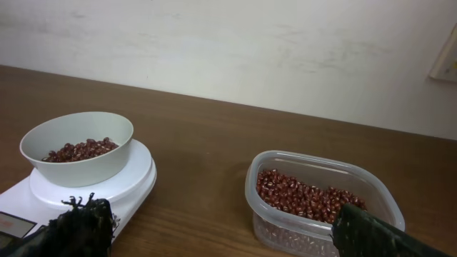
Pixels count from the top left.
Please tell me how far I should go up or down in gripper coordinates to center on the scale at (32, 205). down by 11.8 centimetres
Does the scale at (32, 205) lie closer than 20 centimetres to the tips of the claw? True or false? false
